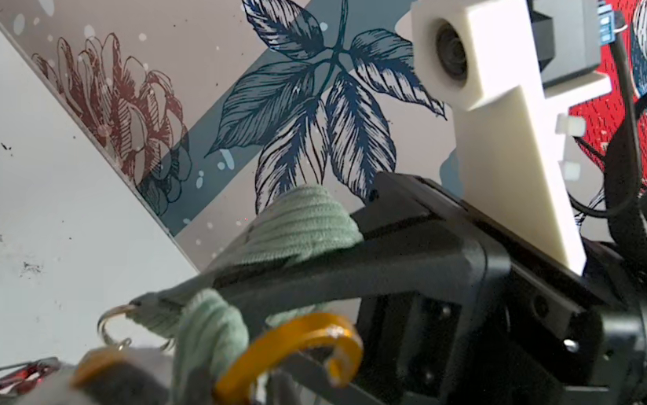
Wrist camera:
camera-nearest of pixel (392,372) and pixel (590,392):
pixel (590,392)
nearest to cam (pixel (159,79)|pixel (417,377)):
pixel (417,377)
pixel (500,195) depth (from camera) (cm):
19.3
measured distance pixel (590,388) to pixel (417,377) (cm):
4.8
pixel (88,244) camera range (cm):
55.5
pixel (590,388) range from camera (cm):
16.4
